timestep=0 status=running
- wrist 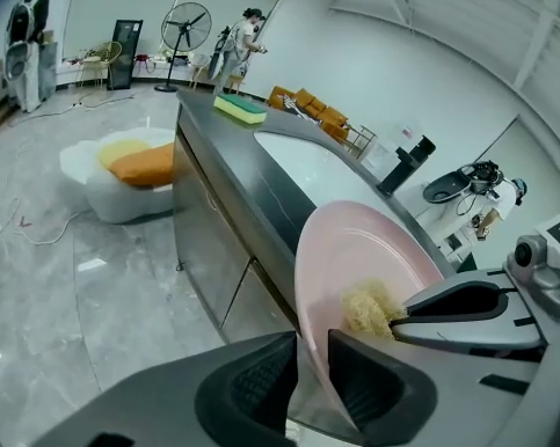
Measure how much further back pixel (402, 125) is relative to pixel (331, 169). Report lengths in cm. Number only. 167.8
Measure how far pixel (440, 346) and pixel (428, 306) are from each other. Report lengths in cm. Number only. 4.0
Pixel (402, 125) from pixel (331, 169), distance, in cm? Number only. 275.8
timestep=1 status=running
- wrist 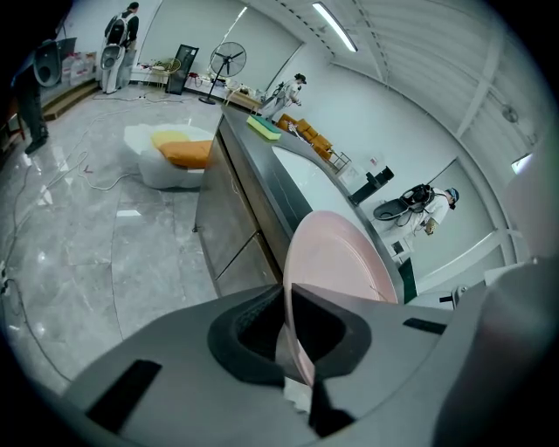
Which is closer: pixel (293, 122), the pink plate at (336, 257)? pink plate at (336, 257)
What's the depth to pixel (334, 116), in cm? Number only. 262.1
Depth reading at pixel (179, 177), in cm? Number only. 66.5
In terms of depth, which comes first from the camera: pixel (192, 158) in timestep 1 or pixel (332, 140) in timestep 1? pixel (192, 158) in timestep 1
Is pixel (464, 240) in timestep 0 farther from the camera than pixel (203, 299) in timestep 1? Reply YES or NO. YES.
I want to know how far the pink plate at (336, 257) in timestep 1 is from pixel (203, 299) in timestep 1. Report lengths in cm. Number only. 69.3
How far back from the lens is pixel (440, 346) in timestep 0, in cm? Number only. 6.2
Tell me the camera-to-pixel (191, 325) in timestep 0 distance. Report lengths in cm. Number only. 59.4
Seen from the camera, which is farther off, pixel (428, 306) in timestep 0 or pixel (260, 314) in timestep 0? pixel (260, 314) in timestep 0
